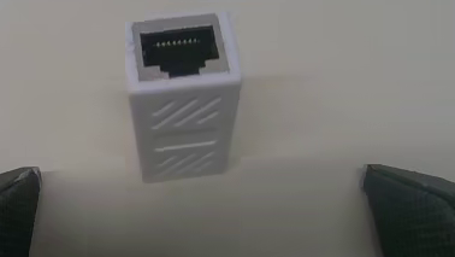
1. gripper aperture needed for the white coupler?
0.8 inches
2. Please report the distance between the lens and the white coupler.
3.4 inches
